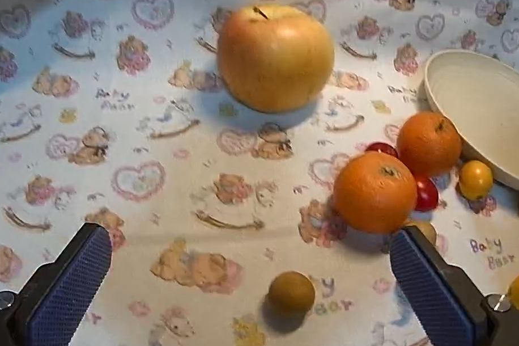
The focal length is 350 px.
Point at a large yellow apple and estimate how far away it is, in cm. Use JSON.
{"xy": [276, 55], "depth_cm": 22.4}
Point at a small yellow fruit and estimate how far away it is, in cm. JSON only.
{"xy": [474, 183], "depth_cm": 20.6}
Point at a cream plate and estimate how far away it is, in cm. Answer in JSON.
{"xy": [509, 124], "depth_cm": 27.6}
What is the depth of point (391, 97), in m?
0.301
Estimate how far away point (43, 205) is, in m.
0.196
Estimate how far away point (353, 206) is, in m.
0.182
